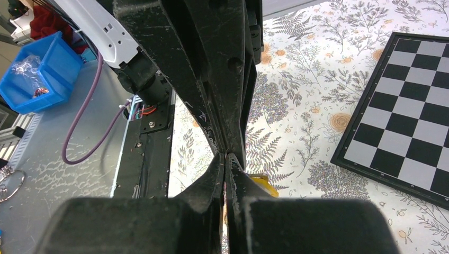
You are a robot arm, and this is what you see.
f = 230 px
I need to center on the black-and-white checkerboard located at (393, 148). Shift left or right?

Right

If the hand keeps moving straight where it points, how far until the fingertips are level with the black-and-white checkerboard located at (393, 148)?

0.112 m

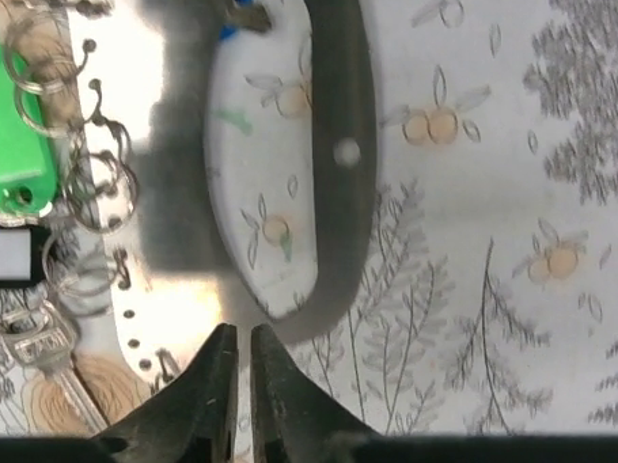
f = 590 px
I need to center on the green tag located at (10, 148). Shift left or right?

Left

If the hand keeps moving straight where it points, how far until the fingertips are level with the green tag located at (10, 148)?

0.050 m

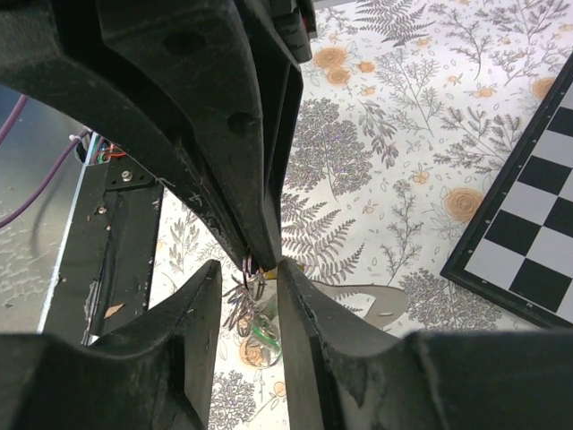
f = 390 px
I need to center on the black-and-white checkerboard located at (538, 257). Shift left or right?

Right

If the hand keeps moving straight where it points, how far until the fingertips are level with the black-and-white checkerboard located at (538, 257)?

0.103 m

